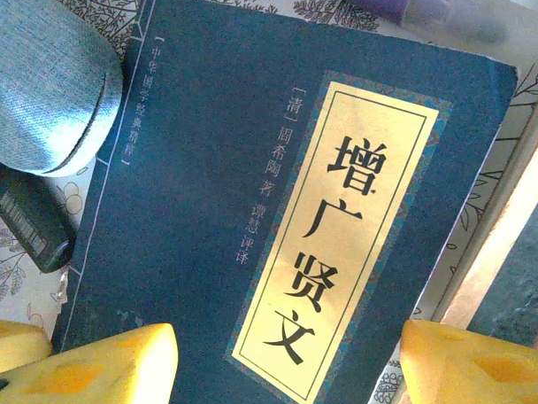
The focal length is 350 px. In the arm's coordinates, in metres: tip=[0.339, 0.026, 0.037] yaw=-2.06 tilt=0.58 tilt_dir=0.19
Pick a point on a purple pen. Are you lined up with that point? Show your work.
Purple pen: pixel (434, 13)
Where the gripper would land: (302, 327)
Offset right in the image ≈ 0.039 m
Offset up in the image ≈ 0.091 m
Image right, in the arm's axes = (cos(yaw), sin(yaw)) = (cos(-2.06), sin(-2.06)) = (-0.470, -0.883)
Image up, in the arm's axes = (-sin(yaw), cos(yaw)) = (0.883, -0.470)
Move = offset right * image right + offset up * image up = 0.039 * (-0.470, -0.883) + 0.091 * (0.883, -0.470) = (0.062, -0.077) m
New position = tip + move = (0.339, 0.026) + (0.062, -0.077) = (0.401, -0.051) m
Distance to move = sqrt(0.062^2 + (-0.077)^2) = 0.099 m
Lined up (within 0.02 m)? 0.099 >= 0.02, so no
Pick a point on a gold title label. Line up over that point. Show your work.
Gold title label: pixel (332, 244)
Where the gripper would land: (302, 327)
Offset right in the image ≈ 0.010 m
Offset up in the image ≈ 0.024 m
Image right, in the arm's axes = (cos(yaw), sin(yaw)) = (cos(-2.06), sin(-2.06)) = (-0.470, -0.883)
Image up, in the arm's axes = (-sin(yaw), cos(yaw)) = (0.883, -0.470)
Move = offset right * image right + offset up * image up = 0.010 * (-0.470, -0.883) + 0.024 * (0.883, -0.470) = (0.016, -0.020) m
New position = tip + move = (0.339, 0.026) + (0.016, -0.020) = (0.355, 0.006) m
Distance to move = sqrt(0.016^2 + (-0.020)^2) = 0.026 m
Lined up to begin with (within 0.02 m)? 0.026 >= 0.02, so no
